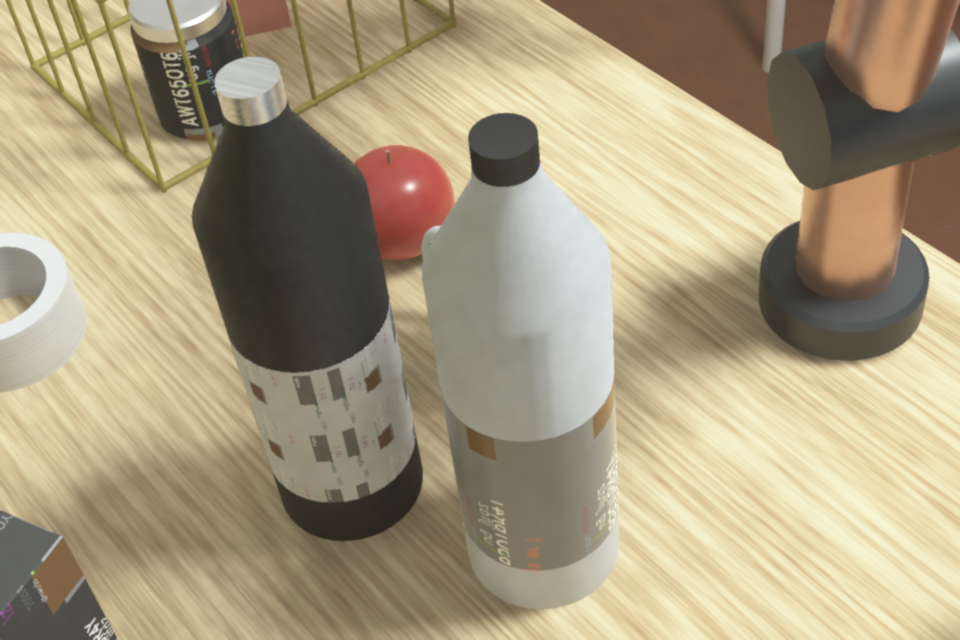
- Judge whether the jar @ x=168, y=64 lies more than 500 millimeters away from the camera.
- yes
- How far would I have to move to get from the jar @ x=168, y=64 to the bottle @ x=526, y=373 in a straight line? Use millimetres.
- about 510 millimeters
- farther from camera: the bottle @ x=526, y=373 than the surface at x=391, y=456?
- no
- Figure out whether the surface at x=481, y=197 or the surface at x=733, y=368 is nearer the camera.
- the surface at x=481, y=197
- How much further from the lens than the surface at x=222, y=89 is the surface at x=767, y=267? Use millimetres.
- about 275 millimeters
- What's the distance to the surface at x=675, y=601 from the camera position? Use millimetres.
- about 814 millimeters
